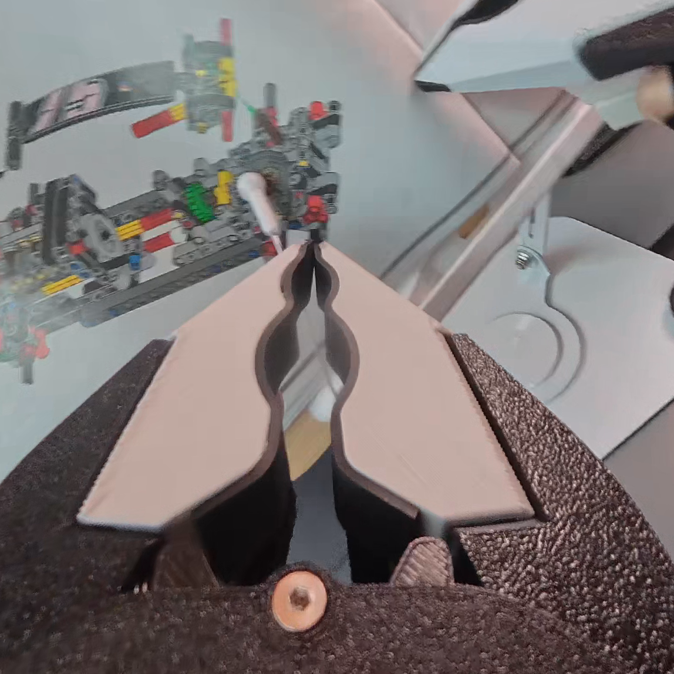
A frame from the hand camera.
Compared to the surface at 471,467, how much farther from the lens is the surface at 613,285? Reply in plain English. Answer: by 25.0 cm
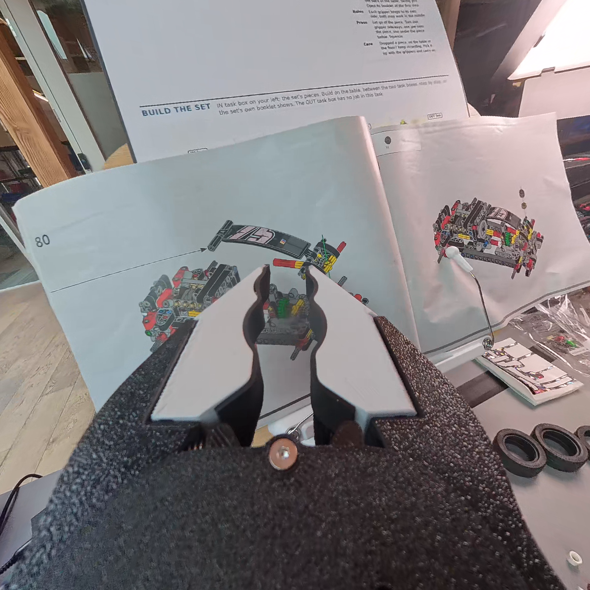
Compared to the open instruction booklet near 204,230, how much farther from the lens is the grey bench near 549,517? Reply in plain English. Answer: by 7.9 cm
